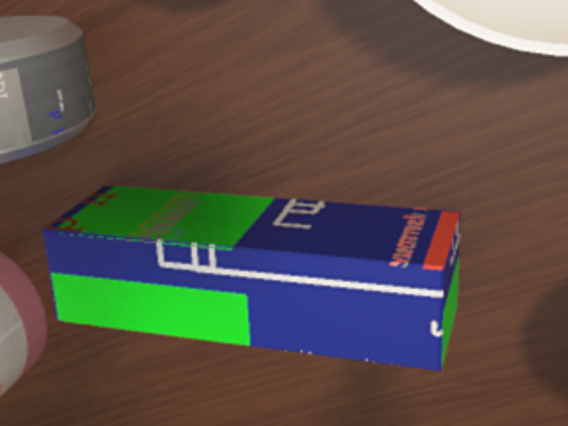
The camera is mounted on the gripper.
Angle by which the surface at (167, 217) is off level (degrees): 90 degrees
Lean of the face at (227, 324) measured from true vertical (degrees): 90 degrees
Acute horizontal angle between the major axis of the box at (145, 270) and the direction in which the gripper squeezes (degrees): 4 degrees
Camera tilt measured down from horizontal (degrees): 61 degrees
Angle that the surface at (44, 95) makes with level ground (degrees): 75 degrees
